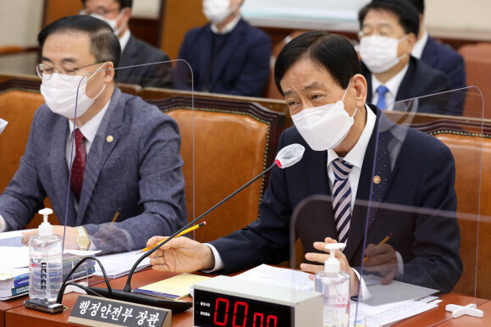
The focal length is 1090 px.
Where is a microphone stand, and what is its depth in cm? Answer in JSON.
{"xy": [188, 226], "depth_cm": 195.2}
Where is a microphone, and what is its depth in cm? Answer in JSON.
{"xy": [280, 162], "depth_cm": 192.2}
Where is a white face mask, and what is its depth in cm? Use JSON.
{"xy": [324, 124], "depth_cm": 208.2}
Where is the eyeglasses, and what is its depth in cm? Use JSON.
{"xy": [62, 70], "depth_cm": 238.3}
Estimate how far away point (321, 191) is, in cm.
217.3
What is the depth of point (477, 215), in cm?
186.6
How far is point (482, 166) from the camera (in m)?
1.915
